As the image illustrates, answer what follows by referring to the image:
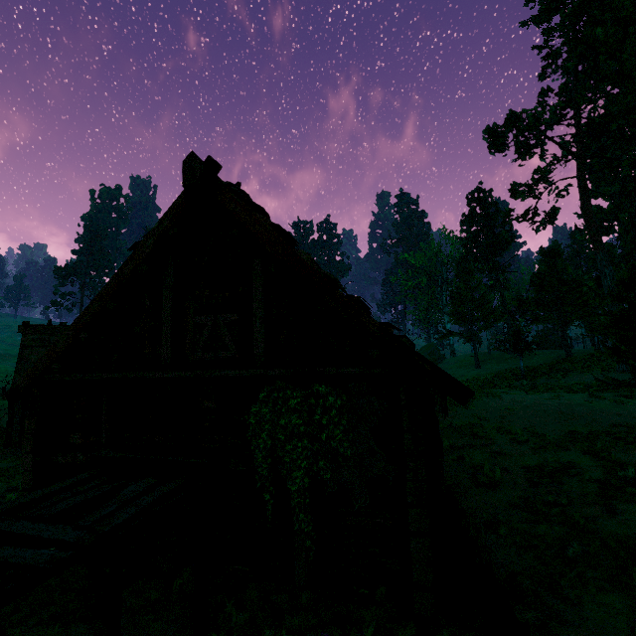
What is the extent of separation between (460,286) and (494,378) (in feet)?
42.8

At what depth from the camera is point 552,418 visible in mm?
13969

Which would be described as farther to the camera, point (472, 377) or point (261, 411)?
point (472, 377)

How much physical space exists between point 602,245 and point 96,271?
83039mm

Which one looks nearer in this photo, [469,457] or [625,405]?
[469,457]

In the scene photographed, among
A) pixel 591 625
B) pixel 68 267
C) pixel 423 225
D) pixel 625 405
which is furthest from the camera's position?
pixel 423 225

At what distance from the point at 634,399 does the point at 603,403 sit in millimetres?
2064

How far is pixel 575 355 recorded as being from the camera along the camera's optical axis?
102 ft

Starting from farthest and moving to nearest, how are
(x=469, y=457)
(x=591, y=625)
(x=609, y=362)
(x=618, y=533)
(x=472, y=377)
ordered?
(x=472, y=377) → (x=609, y=362) → (x=469, y=457) → (x=618, y=533) → (x=591, y=625)

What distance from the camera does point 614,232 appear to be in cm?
5675

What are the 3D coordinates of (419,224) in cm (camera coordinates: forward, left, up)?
(7706, -2468, 2276)

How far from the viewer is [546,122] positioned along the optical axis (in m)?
27.9

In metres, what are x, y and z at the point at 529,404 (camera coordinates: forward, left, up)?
(16.17, -10.74, -4.42)

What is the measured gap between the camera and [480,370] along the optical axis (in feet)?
126

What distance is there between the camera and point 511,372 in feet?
105

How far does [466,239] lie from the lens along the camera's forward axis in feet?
145

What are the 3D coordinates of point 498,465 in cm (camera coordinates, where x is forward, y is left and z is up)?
(960, -545, -446)

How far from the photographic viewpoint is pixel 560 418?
547 inches

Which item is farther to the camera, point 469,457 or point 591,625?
point 469,457

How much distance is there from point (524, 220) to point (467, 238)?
14658mm

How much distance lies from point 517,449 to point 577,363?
2355cm

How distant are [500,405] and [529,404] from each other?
135 cm

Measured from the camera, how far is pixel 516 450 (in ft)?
34.8
